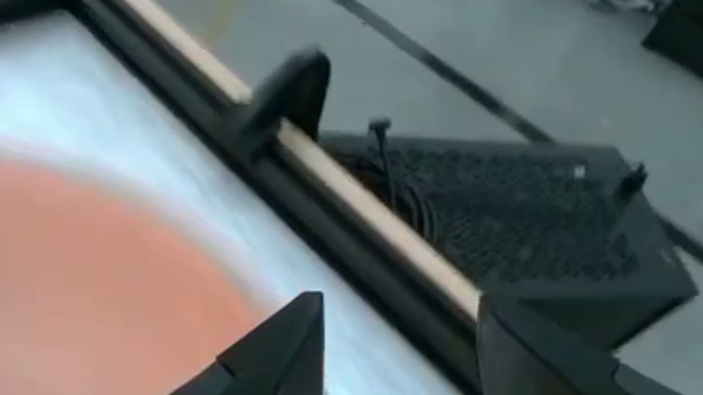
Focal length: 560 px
In the depth comparison of the black metal rail at pixel <303, 170> and the surface at <407, 380>, the closer one is the surface at <407, 380>.
Between the surface at <647, 113> and the surface at <255, 134>, the one that lies farther from the camera is the surface at <647, 113>.
In this photo, of the surface at <484, 158> and the surface at <284, 282>, the more distant one is the surface at <484, 158>.
The distance between the camera and the surface at <243, 214> comes out to 30.9 centimeters.
The z-distance from the camera to the surface at <373, 293> is 28.6 centimeters.
